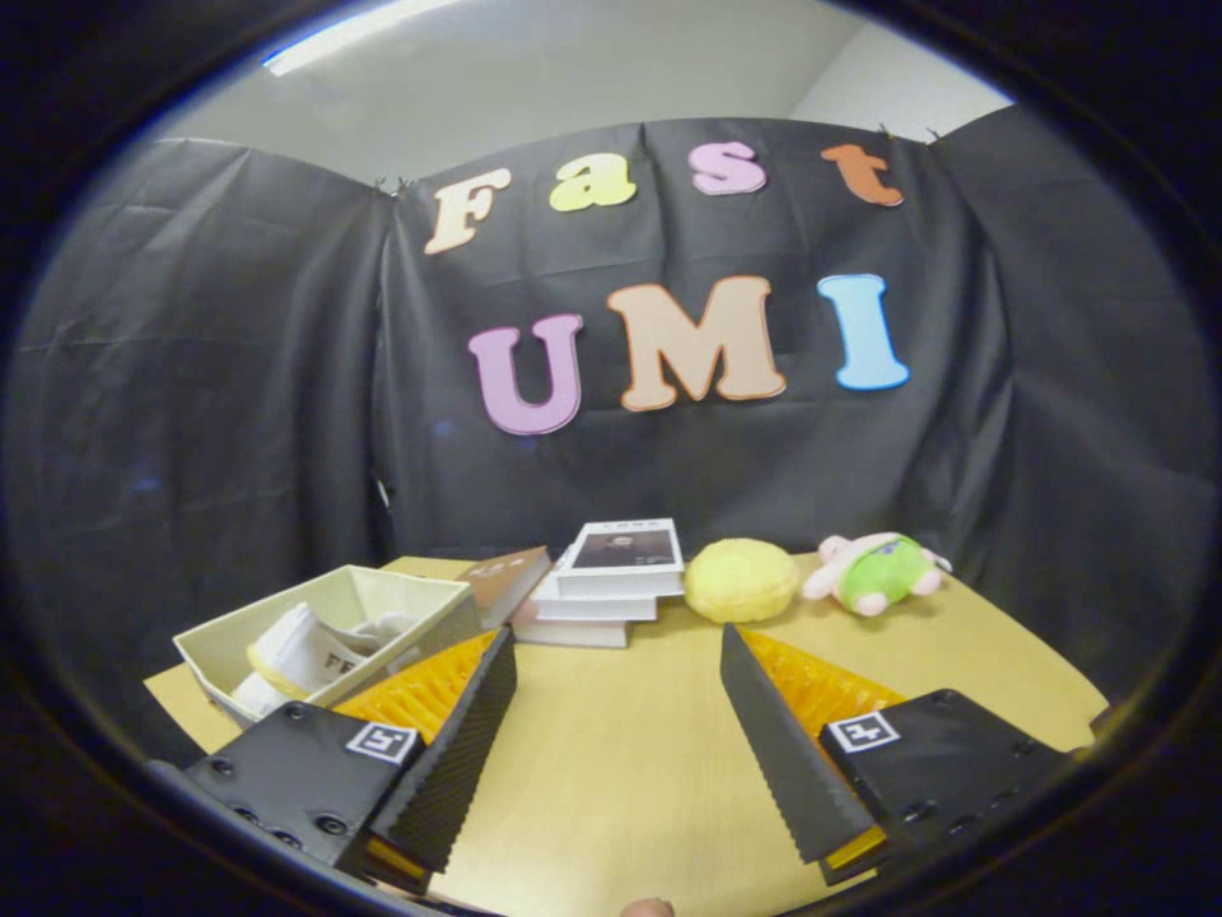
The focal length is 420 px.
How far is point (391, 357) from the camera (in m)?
1.067
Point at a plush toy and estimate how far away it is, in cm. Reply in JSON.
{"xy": [880, 568], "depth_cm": 47.3}
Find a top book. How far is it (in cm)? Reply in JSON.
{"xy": [625, 562], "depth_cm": 57.0}
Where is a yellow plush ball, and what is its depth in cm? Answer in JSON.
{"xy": [744, 577], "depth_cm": 53.4}
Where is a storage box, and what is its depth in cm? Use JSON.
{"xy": [359, 594], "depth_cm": 42.5}
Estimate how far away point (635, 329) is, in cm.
94.8
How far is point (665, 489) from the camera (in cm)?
100.2
